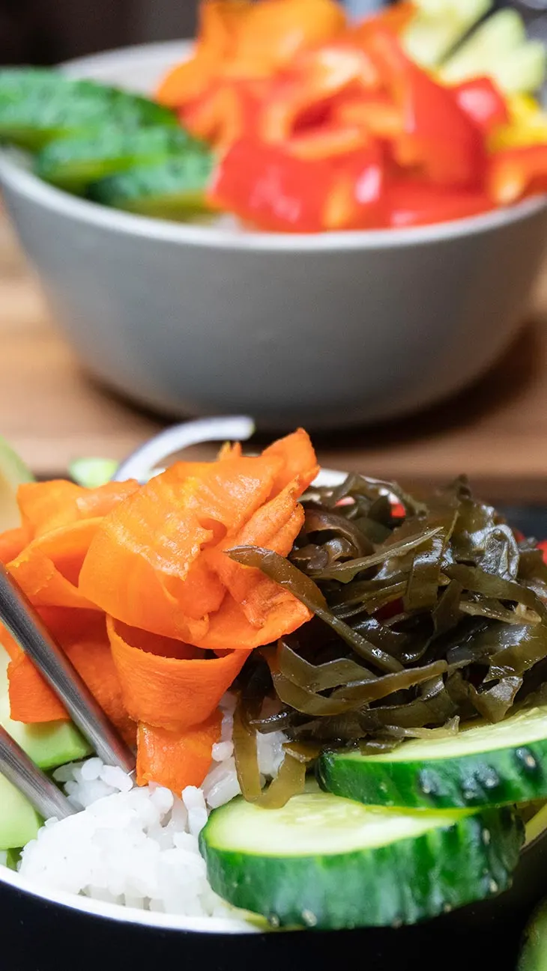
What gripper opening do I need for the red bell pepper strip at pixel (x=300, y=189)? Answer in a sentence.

The red bell pepper strip at pixel (x=300, y=189) is approximately 2.0cm in width.

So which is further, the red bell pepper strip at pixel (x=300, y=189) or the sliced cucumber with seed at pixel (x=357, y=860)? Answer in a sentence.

Comparing the red bell pepper strip at pixel (x=300, y=189) with the sliced cucumber with seed at pixel (x=357, y=860), the object at greater depth is the red bell pepper strip.

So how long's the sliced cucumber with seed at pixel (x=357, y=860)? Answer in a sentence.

Physically, the sliced cucumber with seed at pixel (x=357, y=860) is about 4.6cm in length.

